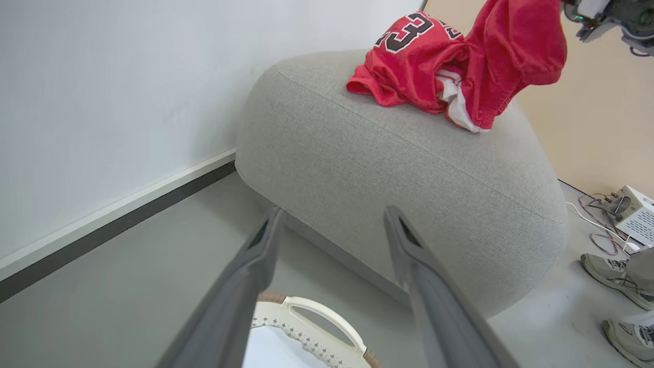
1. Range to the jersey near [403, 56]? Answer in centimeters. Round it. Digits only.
35
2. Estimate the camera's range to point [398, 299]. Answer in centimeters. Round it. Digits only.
47
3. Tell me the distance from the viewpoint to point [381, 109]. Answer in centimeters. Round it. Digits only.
37
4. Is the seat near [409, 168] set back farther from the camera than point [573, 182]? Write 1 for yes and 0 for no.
0
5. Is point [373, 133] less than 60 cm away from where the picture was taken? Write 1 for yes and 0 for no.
1
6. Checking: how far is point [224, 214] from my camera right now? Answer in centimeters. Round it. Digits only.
56
